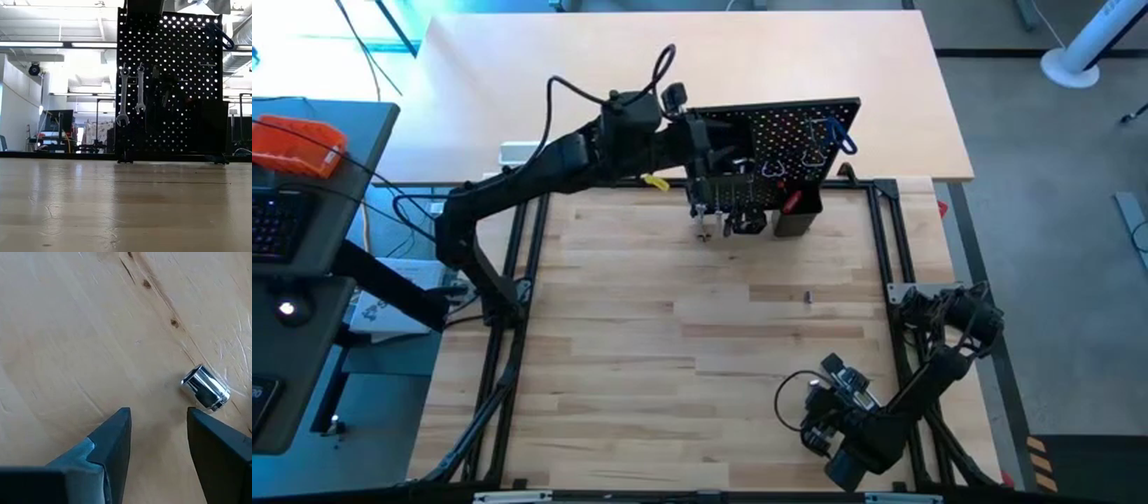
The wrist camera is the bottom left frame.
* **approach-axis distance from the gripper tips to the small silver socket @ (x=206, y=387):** 1.0 centimeters.
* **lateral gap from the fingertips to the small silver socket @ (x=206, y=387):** 2.4 centimeters right.
